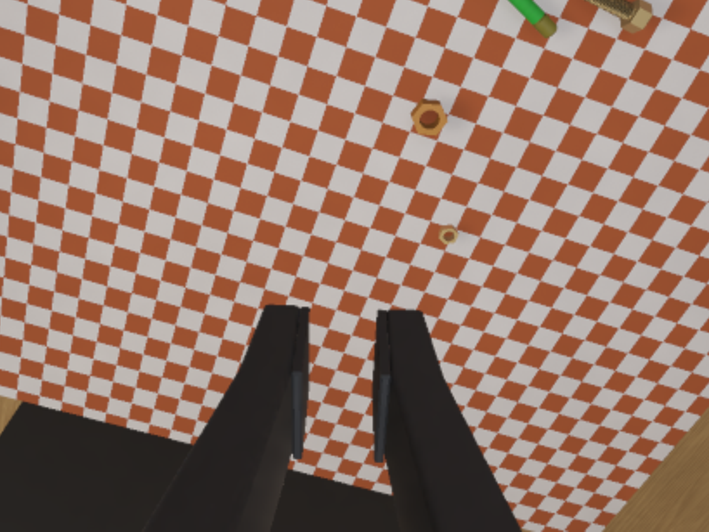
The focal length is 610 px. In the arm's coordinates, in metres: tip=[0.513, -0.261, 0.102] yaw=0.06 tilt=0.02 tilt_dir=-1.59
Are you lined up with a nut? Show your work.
Nut: at (435, 123)
Spot straight below the gripper: (351, 89)
Error right in the picture ≈ 0.044 m
Error up in the picture ≈ -0.015 m
Picture right, in the arm's axes = (cos(yaw), sin(yaw)) = (cos(0.06), sin(0.06)) = (0.998, 0.060)
Picture up, in the arm's axes = (-sin(yaw), cos(yaw)) = (-0.060, 0.998)
Move = error right × picture right + error up × picture up = 0.044 × (0.998, 0.060) + (-0.015) × (-0.060, 0.998) = (0.045, -0.012) m
Goal = tip + move = (0.513, -0.261) + (0.045, -0.012) = (0.558, -0.273) m
Length of the move = √(0.045² + (-0.012)²) = 0.047 m
Lined up (within 0.02 m)? 0.047 ≥ 0.02, so no
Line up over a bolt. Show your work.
Bolt: at (617, 7)
Spot straight below the gripper: (351, 89)
Error right in the picture ≈ 0.120 m
Error up in the picture ≈ 0.045 m
Picture right, in the arm's axes = (cos(yaw), sin(yaw)) = (cos(0.06), sin(0.06)) = (0.998, 0.060)
Picture up, in the arm's axes = (-sin(yaw), cos(yaw)) = (-0.060, 0.998)
Move = error right × picture right + error up × picture up = 0.120 × (0.998, 0.060) + 0.045 × (-0.060, 0.998) = (0.117, 0.052) m
Goal = tip + move = (0.513, -0.261) + (0.117, 0.052) = (0.630, -0.209) m
Length of the move = √(0.117² + 0.052²) = 0.128 m
Lined up before moving (within 0.02 m)? 0.128 ≥ 0.02, so no
